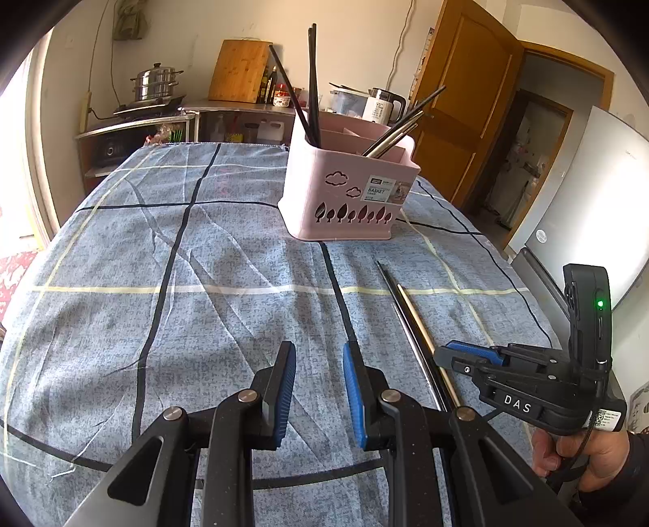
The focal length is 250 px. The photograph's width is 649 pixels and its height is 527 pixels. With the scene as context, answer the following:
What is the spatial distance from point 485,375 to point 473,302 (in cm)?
16.2

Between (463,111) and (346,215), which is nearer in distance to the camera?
(346,215)

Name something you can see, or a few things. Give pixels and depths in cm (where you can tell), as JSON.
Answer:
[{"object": "kettle", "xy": [381, 108], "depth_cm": 103.2}, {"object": "pink chopstick basket", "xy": [351, 191], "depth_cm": 26.3}, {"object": "grey fridge", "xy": [588, 211]}]

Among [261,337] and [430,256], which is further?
[430,256]

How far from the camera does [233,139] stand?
126.7 cm

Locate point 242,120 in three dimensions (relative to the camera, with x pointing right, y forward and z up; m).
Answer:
(-0.476, 1.213, 0.988)

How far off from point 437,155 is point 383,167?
1527 millimetres

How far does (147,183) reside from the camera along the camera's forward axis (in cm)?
30.6

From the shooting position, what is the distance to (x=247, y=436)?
2.38 inches

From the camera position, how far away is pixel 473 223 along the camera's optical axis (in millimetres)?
2637

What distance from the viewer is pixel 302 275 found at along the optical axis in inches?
9.50

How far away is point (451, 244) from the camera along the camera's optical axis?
374 millimetres

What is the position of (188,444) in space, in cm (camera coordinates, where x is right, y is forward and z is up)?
(-4.1, 5.6, -4.9)

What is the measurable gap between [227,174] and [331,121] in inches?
7.75

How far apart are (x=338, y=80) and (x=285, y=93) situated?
37.0cm

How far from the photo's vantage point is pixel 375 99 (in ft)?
3.325

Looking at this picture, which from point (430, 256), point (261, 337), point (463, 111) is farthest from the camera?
point (463, 111)

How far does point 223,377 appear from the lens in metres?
0.155
